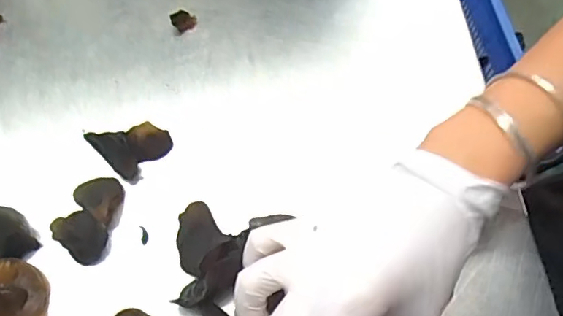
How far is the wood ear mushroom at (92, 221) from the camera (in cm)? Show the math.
Opposite edges: (119, 181), (69, 254)
Actual span: about 5.3 cm
Span in pixels = sqrt((119 - 69)^2 + (254 - 181)^2) = 88 px
Focal length: about 520 px
Distance from the camera = focal length * actual span / span in pixels = 520 * 5.3 / 88 = 31.3 cm
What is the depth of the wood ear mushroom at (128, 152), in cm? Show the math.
Opposite edges: (88, 132), (136, 182)
Actual span: about 4.4 cm
Span in pixels = sqrt((136 - 88)^2 + (182 - 132)^2) = 69 px
Distance from the camera = focal length * actual span / span in pixels = 520 * 4.4 / 69 = 33.2 cm
